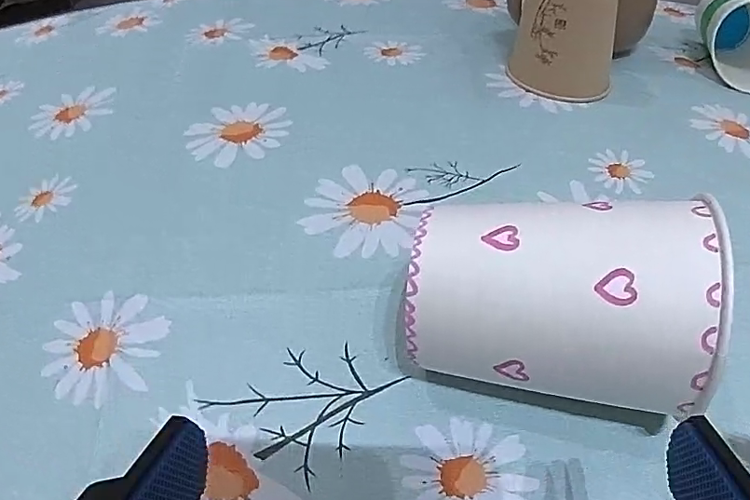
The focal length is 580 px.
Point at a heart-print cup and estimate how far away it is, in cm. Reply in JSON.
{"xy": [563, 299], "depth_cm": 15.3}
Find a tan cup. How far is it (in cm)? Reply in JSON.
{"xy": [567, 21], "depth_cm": 30.5}
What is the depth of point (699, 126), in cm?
33.0
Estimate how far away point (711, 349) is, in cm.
14.2
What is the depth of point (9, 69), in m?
0.360
